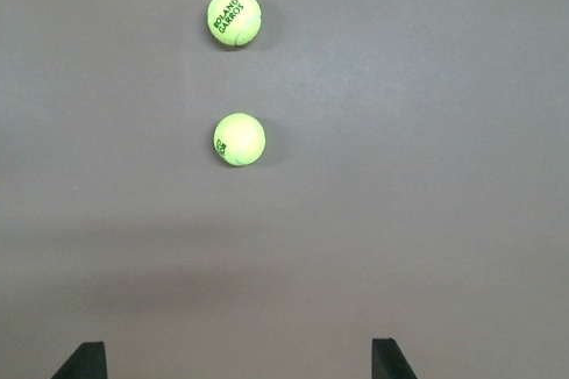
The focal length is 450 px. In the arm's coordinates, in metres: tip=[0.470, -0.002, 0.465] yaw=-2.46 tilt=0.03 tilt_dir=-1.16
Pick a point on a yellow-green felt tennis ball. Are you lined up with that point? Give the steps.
Yellow-green felt tennis ball: pixel (239, 133)
Going straight down, the gripper lands at: (255, 197)
Gap right in the picture ≈ -0.018 m
Gap up in the picture ≈ 0.088 m
Picture right, in the arm's axes = (cos(yaw), sin(yaw)) = (cos(-2.46), sin(-2.46)) = (-0.777, -0.630)
Picture up, in the arm's axes = (-sin(yaw), cos(yaw)) = (0.630, -0.777)
Move = gap right × picture right + gap up × picture up = -0.018 × (-0.777, -0.630) + 0.088 × (0.630, -0.777) = (0.069, -0.057) m
Target = tip + move = (0.470, -0.002) + (0.069, -0.057) = (0.539, -0.059) m
Length of the move = √(0.069² + (-0.057)²) = 0.089 m
Lined up (within 0.02 m)? 0.089 ≥ 0.02, so no
